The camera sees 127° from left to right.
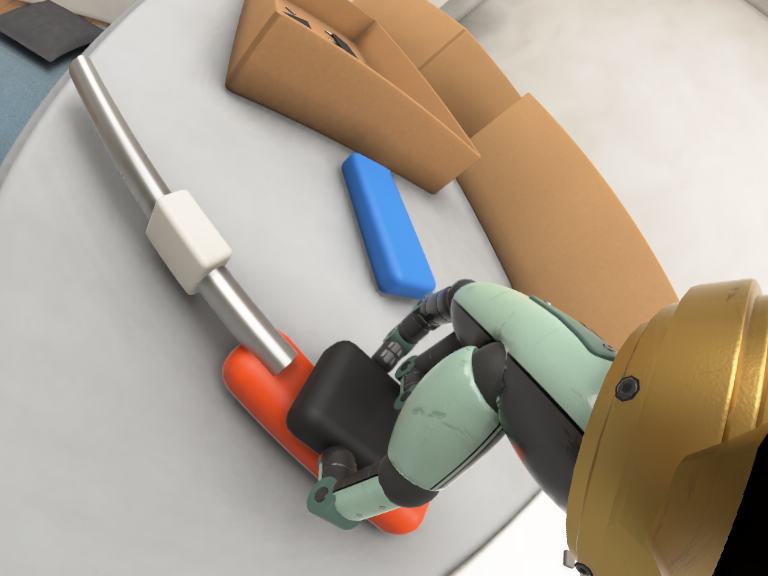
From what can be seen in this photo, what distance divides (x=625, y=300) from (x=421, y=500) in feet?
1.481

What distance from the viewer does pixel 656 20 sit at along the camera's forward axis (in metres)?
1.079

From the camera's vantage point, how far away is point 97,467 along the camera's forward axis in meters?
0.085

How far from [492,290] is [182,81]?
29.6 centimetres

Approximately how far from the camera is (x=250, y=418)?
14.6 centimetres

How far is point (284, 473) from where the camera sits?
14.2 cm

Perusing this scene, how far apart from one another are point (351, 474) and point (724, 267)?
162.3cm

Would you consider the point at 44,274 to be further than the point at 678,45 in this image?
No

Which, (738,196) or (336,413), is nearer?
(336,413)

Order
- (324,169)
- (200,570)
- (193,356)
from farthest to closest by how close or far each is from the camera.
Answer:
(324,169) → (193,356) → (200,570)

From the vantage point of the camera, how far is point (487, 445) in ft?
0.244

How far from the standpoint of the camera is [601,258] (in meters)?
0.428

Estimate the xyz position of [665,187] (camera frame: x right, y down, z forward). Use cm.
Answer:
(123.9, -44.2, 113.0)

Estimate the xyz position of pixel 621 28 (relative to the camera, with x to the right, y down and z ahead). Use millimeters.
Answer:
(1342, -1466, 1239)

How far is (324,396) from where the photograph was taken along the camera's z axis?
4.84 inches

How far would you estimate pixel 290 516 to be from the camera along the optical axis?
0.429 feet

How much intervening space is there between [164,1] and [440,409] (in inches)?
20.06

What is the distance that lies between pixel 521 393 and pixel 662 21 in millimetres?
2340

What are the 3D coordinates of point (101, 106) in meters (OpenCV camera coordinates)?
(-0.145, -0.093, 0.119)

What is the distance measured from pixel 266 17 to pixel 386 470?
330 millimetres

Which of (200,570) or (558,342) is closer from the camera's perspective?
(558,342)

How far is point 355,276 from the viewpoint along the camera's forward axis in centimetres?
25.8

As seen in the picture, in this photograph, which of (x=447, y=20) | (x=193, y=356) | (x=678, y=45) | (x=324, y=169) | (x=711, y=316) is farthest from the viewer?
(x=678, y=45)
